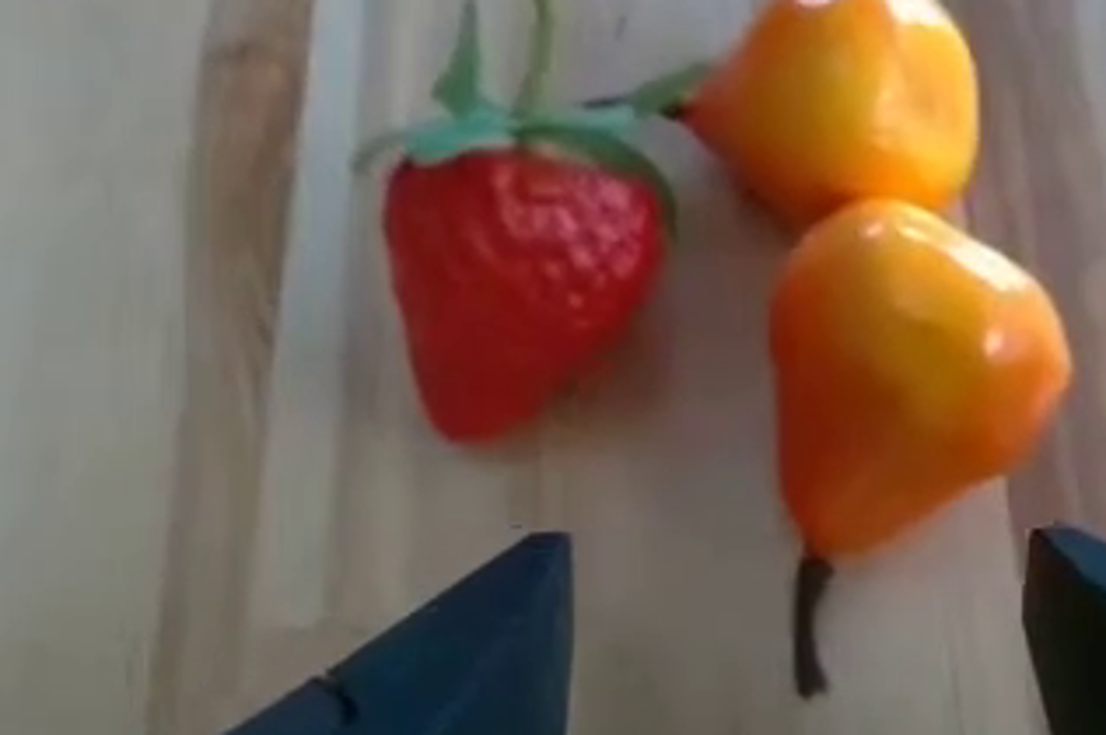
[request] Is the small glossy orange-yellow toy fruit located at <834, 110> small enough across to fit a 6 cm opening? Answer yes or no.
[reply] Yes.
